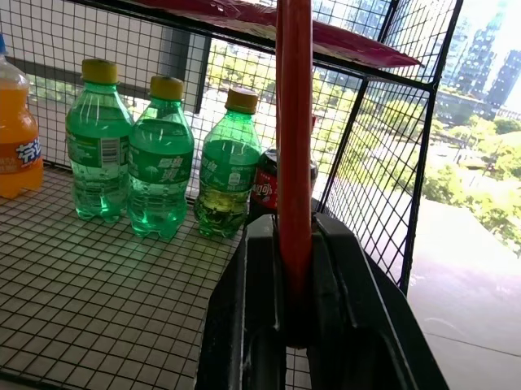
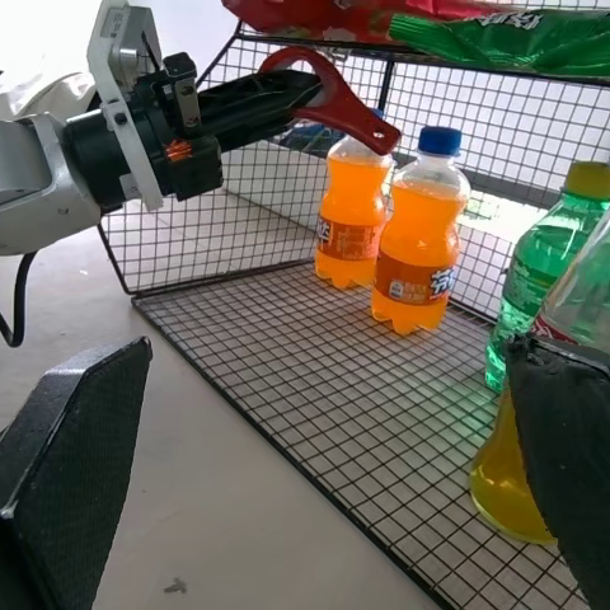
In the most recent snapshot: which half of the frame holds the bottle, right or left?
right
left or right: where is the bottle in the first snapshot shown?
left
